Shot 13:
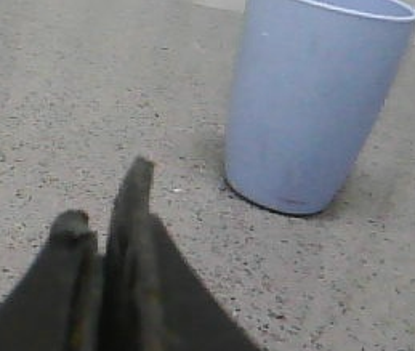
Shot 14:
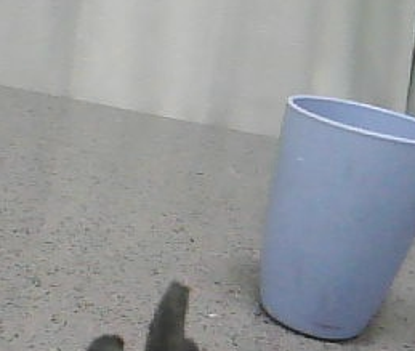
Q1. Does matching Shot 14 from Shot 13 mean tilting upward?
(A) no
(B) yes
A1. B

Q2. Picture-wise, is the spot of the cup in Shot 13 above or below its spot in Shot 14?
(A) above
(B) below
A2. A

